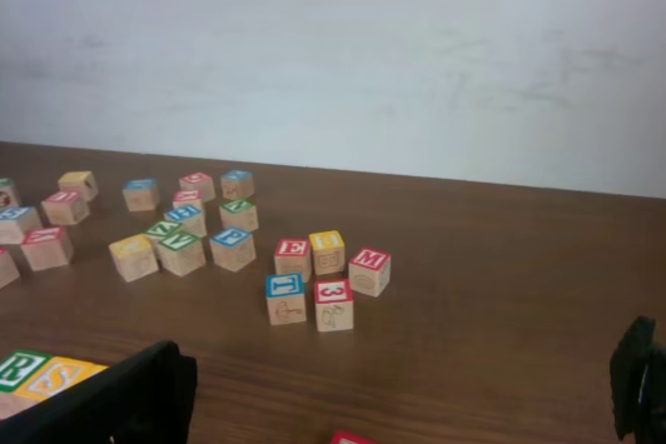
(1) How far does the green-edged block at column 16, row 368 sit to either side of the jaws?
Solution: Left 23.9cm.
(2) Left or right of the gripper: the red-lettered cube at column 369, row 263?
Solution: Left.
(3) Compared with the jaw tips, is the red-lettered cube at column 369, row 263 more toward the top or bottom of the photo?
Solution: Top.
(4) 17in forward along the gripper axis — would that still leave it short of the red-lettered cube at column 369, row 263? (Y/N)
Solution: N.
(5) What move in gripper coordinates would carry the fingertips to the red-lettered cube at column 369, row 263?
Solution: Left 1.3cm; down 12.4cm; forward 25.4cm.
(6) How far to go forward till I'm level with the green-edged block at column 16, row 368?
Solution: 12.5cm.
